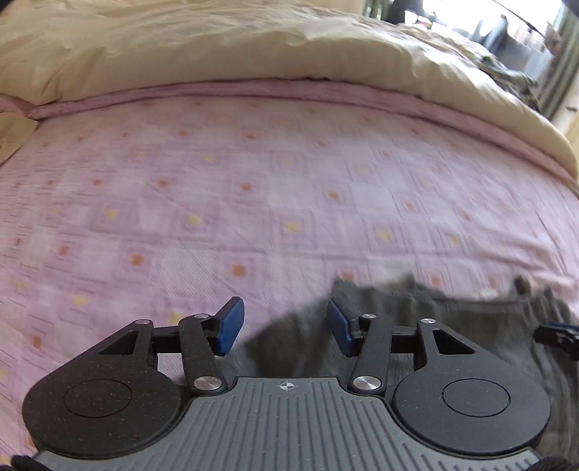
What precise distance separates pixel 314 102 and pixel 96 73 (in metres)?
0.353

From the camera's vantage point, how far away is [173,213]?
0.219m

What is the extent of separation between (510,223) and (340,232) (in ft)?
0.879

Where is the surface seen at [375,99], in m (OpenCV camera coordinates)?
(0.143, -0.232, 0.377)

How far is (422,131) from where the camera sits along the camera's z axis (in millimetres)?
368

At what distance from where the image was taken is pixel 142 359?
6.8 cm

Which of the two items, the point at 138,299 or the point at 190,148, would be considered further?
the point at 190,148

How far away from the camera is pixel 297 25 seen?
0.326 m

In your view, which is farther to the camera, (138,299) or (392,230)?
(392,230)

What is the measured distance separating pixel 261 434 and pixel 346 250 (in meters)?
0.185

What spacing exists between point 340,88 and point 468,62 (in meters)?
0.579

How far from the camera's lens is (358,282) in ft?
0.668

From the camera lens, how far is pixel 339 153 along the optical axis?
0.296m

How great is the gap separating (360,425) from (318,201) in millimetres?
215

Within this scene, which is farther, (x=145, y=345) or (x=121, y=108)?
(x=121, y=108)

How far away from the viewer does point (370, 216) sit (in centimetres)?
24.4

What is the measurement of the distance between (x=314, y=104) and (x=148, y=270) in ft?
1.049

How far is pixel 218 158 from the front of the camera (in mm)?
267

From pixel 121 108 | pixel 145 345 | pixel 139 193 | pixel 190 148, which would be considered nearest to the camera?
pixel 145 345

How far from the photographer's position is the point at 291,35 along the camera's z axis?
306mm

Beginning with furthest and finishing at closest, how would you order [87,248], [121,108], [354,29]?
[354,29] > [121,108] > [87,248]

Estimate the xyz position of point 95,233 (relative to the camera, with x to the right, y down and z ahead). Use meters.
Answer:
(-0.170, -0.007, 0.196)

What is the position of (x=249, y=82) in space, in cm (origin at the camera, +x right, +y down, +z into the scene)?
(-5.5, -23.6, 34.6)
